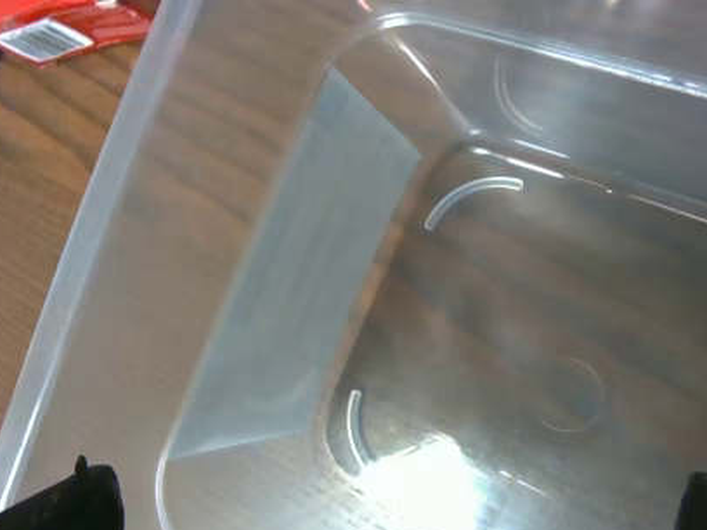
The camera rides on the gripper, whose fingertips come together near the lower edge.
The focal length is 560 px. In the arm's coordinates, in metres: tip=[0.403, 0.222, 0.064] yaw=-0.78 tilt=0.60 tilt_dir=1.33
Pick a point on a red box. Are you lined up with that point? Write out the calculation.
Red box: pixel (47, 32)
Going straight down, the gripper lands at: (482, 449)
Error right in the image ~ -0.146 m
Error up in the image ~ 0.139 m
Image right, in the arm's axes = (cos(yaw), sin(yaw)) = (cos(-0.78), sin(-0.78)) = (0.711, -0.703)
Image up, in the arm's axes = (-sin(yaw), cos(yaw)) = (0.703, 0.711)
Move = error right * image right + error up * image up = -0.146 * (0.711, -0.703) + 0.139 * (0.703, 0.711) = (-0.006, 0.201) m
Goal = tip + move = (0.403, 0.222) + (-0.006, 0.201) = (0.397, 0.423) m
Length of the move = sqrt((-0.006)**2 + 0.201**2) = 0.201 m
Lined up (within 0.02 m)? 0.201 >= 0.02, so no
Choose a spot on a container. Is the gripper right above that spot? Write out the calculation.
Container: pixel (482, 236)
Going straight down, the gripper lands at: (482, 449)
Error right in the image ~ 0.001 m
Error up in the image ~ 0.062 m
Image right, in the arm's axes = (cos(yaw), sin(yaw)) = (cos(-0.78), sin(-0.78)) = (0.711, -0.703)
Image up, in the arm's axes = (-sin(yaw), cos(yaw)) = (0.703, 0.711)
Move = error right * image right + error up * image up = 0.001 * (0.711, -0.703) + 0.062 * (0.703, 0.711) = (0.044, 0.043) m
Goal = tip + move = (0.403, 0.222) + (0.044, 0.043) = (0.447, 0.265) m
Length of the move = sqrt(0.044**2 + 0.043**2) = 0.062 m
Lined up (within 0.02 m)? 0.062 >= 0.02, so no
